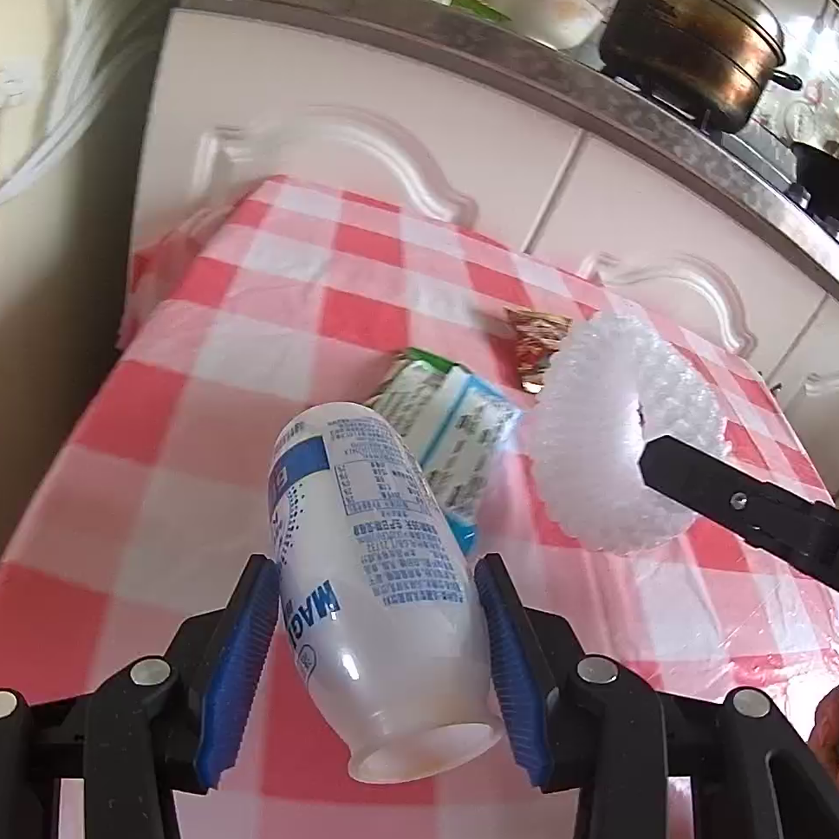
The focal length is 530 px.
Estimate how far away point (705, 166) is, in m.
0.397
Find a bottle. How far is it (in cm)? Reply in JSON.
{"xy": [385, 629], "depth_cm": 9.0}
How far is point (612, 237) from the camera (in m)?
0.486
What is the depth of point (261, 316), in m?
0.281
